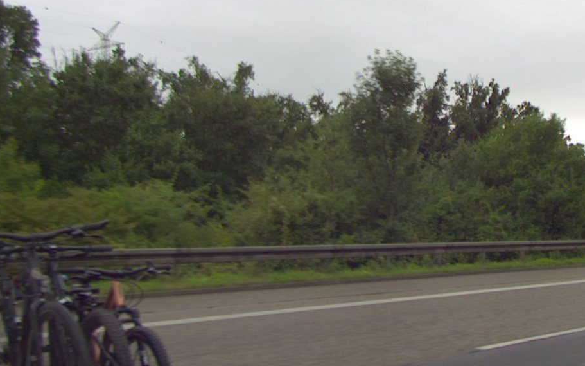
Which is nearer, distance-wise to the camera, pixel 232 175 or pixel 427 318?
pixel 427 318

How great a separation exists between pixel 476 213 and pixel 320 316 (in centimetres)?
1667

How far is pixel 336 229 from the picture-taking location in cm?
2022

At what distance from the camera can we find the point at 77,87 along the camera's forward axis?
140 ft

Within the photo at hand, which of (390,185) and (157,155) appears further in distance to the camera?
(157,155)

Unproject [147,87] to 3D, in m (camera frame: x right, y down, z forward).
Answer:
(-9.99, -6.41, 46.67)

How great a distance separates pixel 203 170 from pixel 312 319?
4104cm

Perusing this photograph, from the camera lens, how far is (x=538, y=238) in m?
24.2

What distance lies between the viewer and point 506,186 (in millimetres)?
25300

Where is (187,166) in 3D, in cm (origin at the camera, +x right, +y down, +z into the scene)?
(-623, -92, 3981)

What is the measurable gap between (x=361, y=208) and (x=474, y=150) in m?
9.15

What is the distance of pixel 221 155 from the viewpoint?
47890mm

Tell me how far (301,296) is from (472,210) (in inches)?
562

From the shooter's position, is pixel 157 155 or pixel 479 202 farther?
pixel 157 155

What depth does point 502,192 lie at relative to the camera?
2561 cm

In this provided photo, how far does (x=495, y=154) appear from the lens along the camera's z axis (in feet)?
83.6

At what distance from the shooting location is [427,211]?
2462 centimetres

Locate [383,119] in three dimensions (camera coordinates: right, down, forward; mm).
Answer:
(3232, -2158, 22440)

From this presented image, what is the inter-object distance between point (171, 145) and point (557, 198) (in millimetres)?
24413

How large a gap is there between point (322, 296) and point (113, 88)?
34.4 m

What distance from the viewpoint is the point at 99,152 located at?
4262cm

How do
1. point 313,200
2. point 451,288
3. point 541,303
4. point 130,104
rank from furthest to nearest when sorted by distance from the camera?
point 130,104 → point 313,200 → point 451,288 → point 541,303

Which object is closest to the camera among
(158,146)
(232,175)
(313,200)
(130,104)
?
(313,200)
